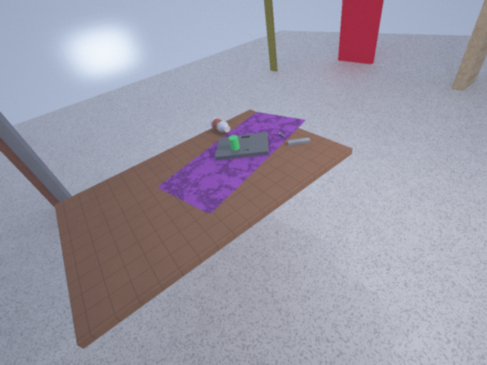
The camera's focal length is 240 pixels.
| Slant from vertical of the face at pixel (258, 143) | 90° |
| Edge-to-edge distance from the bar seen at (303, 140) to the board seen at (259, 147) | 7.9cm |
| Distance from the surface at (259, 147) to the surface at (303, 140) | 17.9cm |
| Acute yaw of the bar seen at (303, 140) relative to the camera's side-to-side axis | 1° |
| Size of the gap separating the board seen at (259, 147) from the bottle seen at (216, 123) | 4.7cm |
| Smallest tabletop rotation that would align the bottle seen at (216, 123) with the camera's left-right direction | 52° |
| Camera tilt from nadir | 50° |
